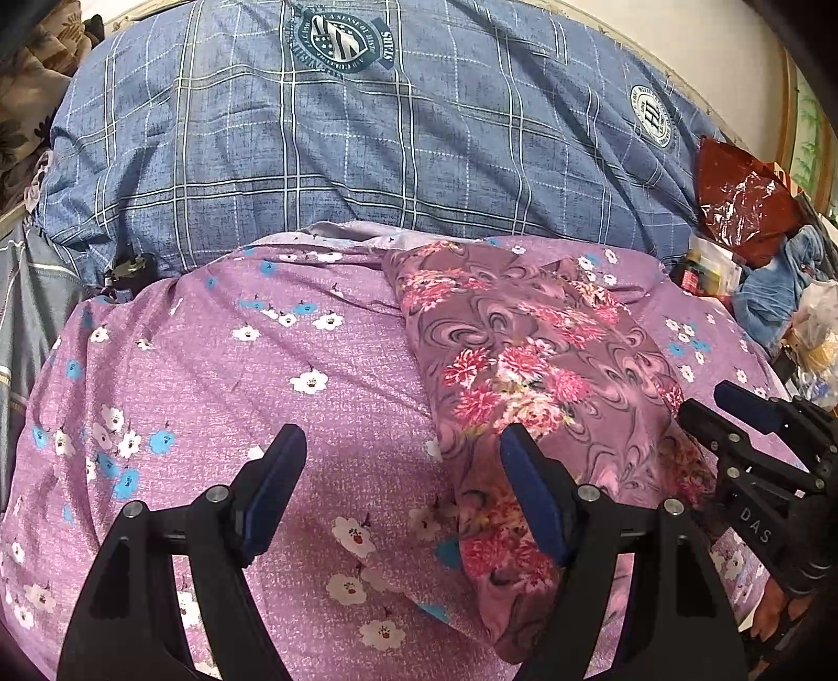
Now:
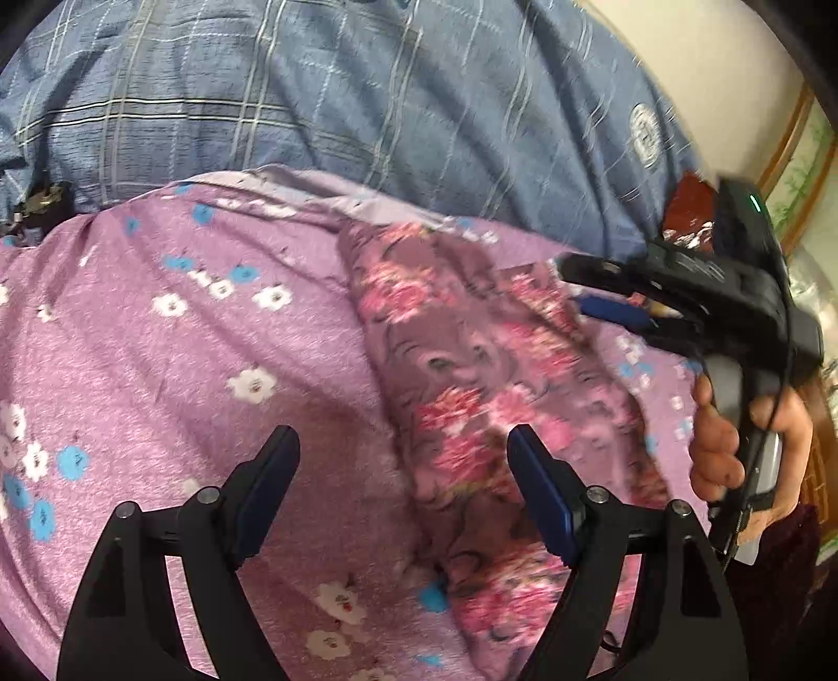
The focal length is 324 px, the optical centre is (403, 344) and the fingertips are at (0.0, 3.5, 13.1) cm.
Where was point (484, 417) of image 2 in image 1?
[492, 367]
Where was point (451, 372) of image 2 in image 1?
[468, 336]
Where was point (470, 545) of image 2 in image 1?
[476, 483]
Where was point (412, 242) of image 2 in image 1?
[442, 253]
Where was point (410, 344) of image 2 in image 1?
[437, 323]
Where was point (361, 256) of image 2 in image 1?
[401, 271]
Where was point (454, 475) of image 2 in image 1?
[466, 421]
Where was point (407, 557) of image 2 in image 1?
[425, 505]
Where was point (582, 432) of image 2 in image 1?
[602, 390]
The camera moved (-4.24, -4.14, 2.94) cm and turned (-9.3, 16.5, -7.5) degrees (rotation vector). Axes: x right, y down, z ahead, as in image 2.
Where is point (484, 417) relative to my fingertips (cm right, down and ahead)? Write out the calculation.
Same point in image 1: (492, 367)
Lens distortion: small
With the camera's turn undone = (492, 367) rotated by (9.3, -16.5, 7.5) degrees = (396, 319)
Shift in y = 319 - 417 = -98 px
Pixels from centre = 319 - 344 = -25 px
Depth = (focal length × move down - pixels from centre × move ahead) / shift = (324 × (-4.14) - (-25) × 2.94) / (-98) = (-1341.36 - (-73.5)) / (-98) = -1267.86 / (-98) = 12.9 cm
Right of the camera ≈ 3.4 cm
Down from the camera ≈ 3.1 cm
Offset = (right, down, depth) - fingertips = (3.4, 3.1, 12.9) - (0.0, 3.5, 13.1) = (3.4, -0.4, -0.2) cm
Is that point where the fingertips would close? maybe
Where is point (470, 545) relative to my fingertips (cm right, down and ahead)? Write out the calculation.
Same point in image 1: (476, 483)
Lens distortion: too large to triangulate
Depth ≈ 11.1 cm
Right of the camera ≈ 2.7 cm
Down from the camera ≈ 8.1 cm
Offset = (right, down, depth) - fingertips = (2.7, 8.1, 11.1) - (0.0, 3.5, 13.1) = (2.7, 4.6, -2.0) cm
Is that point where the fingertips would close? no
